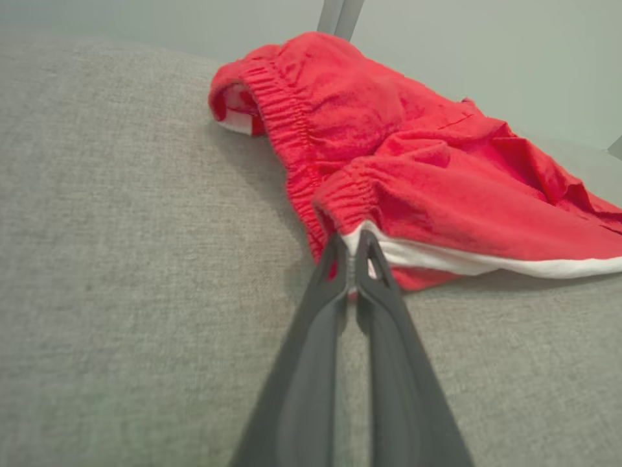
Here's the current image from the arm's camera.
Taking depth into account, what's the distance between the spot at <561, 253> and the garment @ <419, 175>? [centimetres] approx. 10.2 cm
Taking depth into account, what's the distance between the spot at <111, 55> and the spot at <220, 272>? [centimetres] approx. 18.1 cm
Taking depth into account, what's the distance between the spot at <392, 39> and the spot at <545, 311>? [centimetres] approx. 56.4 cm
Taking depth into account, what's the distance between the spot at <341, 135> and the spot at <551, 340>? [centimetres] approx. 14.2 cm
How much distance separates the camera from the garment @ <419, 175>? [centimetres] approx. 12.5 cm
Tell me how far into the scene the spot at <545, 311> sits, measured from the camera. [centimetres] approx. 15.5 cm
